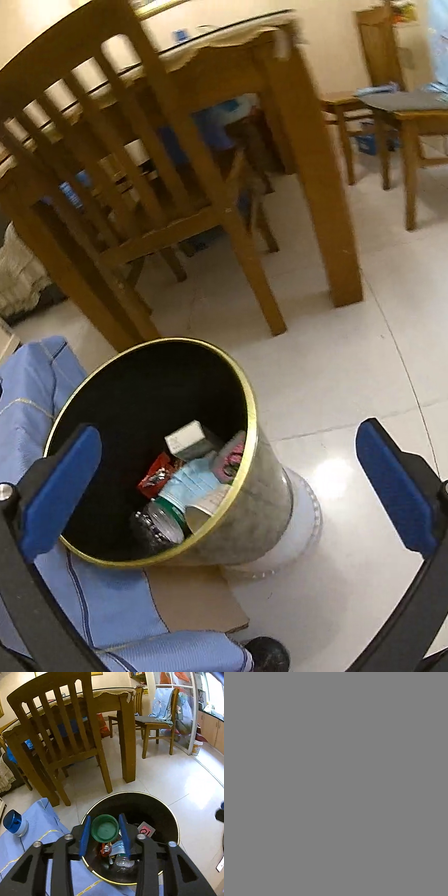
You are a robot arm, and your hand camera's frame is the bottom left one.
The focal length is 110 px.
Input: Identify whichever of the green round lid at (104,830) and the playing card at (146,829) lies farther from the camera. Reply in plain English.
Output: Of the two, the green round lid at (104,830) and the playing card at (146,829), the farther is the playing card.
Input: For my depth test, please say which of the point at (118,825) and the wooden chair at (61,740) is the farther object. Reply in plain English.
Output: From the camera's viewpoint, the farther of the point at (118,825) and the wooden chair at (61,740) is the wooden chair at (61,740).
Input: Between the blue cloth at (38,823) and the point at (142,837), which is at greater depth? Reply in plain English.
Output: Given the blue cloth at (38,823) and the point at (142,837), the farther one from the lens is the blue cloth at (38,823).
